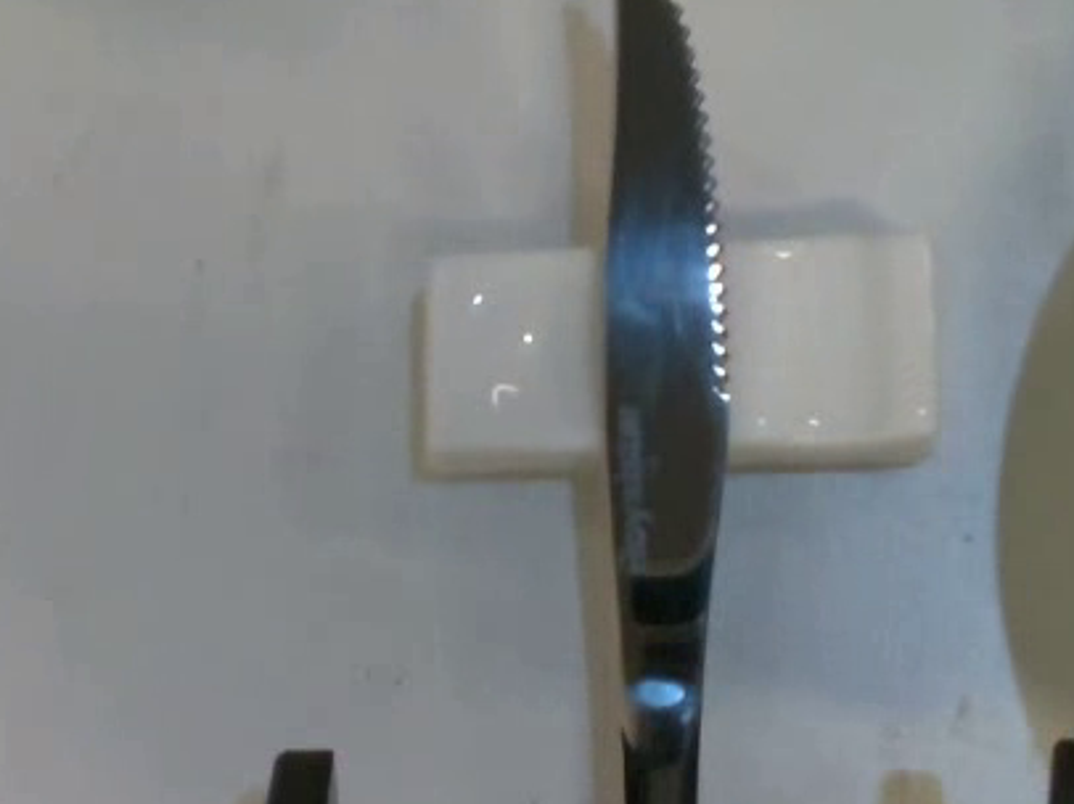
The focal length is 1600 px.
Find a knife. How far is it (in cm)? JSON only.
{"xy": [665, 316], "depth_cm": 22.7}
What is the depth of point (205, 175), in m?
0.264
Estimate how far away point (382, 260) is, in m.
0.257
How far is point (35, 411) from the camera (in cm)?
26.3
